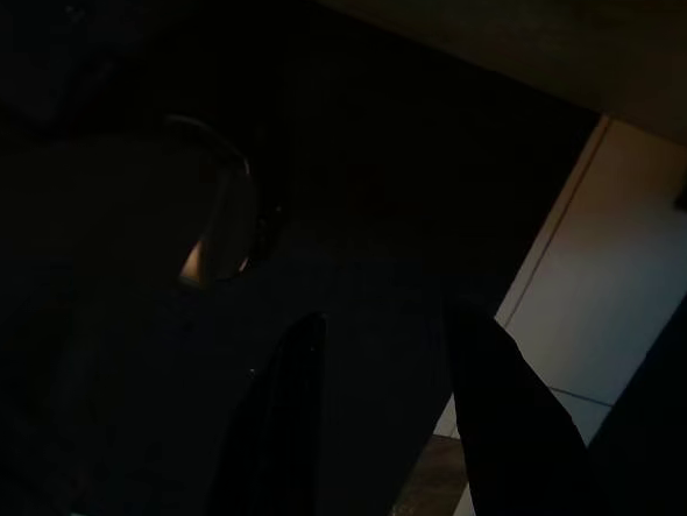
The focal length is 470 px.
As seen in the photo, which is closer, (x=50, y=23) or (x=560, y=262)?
(x=50, y=23)

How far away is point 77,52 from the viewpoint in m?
0.567

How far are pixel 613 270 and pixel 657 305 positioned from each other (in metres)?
0.107

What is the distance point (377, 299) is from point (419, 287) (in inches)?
2.56

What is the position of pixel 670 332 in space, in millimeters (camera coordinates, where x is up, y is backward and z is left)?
(-118, -744, -518)

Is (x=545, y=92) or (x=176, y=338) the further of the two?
(x=176, y=338)

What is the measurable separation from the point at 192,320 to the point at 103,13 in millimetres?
420

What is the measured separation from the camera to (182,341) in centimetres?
73.3

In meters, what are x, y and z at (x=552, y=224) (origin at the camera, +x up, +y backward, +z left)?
(0.049, -0.675, -0.300)

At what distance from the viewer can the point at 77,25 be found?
55.2 cm

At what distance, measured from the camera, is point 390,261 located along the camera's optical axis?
0.682 meters

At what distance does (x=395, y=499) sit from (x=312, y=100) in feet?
2.310

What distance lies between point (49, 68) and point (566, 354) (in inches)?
33.16

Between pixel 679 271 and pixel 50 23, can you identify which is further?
pixel 679 271

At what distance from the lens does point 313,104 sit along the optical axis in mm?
591

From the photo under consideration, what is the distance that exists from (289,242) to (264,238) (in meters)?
0.035

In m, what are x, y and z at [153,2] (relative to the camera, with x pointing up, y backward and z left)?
(0.297, -0.546, 0.222)

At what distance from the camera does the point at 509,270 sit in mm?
697

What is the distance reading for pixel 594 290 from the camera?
72.2cm

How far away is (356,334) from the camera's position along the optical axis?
72.7 centimetres

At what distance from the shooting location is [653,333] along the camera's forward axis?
75.9 centimetres
